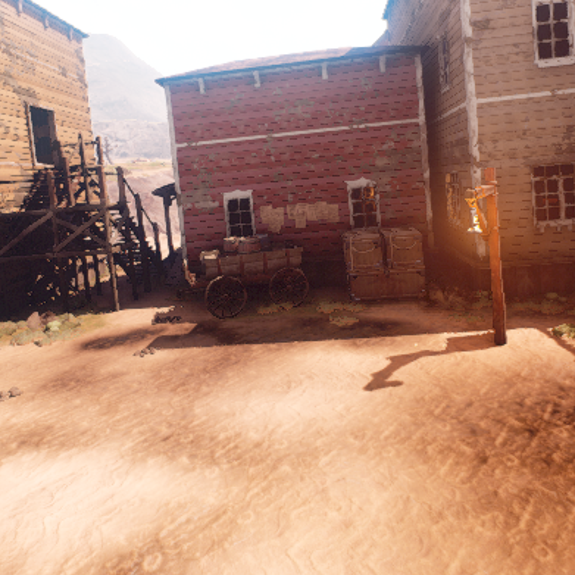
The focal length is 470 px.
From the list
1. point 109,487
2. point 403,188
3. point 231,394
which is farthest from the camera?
point 403,188

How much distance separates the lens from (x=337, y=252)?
15115 mm

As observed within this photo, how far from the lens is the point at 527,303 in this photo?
11.4 meters

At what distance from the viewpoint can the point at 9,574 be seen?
16.2ft

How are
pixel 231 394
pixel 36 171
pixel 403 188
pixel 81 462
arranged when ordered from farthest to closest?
pixel 36 171 > pixel 403 188 > pixel 231 394 > pixel 81 462

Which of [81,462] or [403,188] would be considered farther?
[403,188]

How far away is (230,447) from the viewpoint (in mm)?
6742

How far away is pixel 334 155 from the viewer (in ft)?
47.2

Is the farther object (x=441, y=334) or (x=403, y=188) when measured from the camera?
(x=403, y=188)

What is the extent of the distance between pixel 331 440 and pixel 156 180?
38.2 meters

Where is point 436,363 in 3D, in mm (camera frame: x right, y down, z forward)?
(2646, 1285, 8799)

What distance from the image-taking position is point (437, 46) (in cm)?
1326

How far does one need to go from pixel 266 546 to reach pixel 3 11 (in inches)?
718

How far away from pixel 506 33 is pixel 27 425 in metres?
12.9

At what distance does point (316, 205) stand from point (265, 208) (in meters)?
1.66

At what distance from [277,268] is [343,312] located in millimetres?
2229

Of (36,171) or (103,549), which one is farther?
(36,171)

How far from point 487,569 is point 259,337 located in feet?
23.5

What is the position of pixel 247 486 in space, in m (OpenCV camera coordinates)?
(-0.47, 2.25, 5.92)

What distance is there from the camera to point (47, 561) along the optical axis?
5044 millimetres

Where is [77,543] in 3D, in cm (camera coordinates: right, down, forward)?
(-217, 256, 524)

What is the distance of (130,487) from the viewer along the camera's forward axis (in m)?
6.07

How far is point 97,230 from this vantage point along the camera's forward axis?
54.3ft
